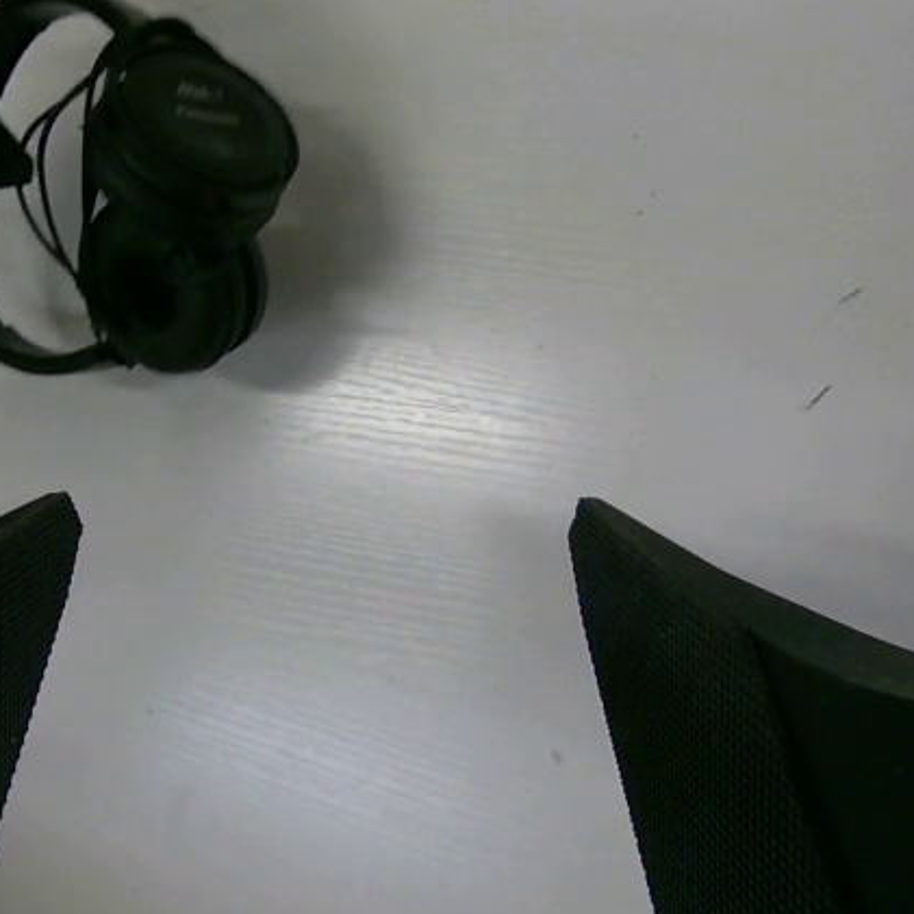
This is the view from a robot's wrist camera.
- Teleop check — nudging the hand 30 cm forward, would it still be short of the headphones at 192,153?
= No
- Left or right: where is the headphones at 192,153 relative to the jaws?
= left
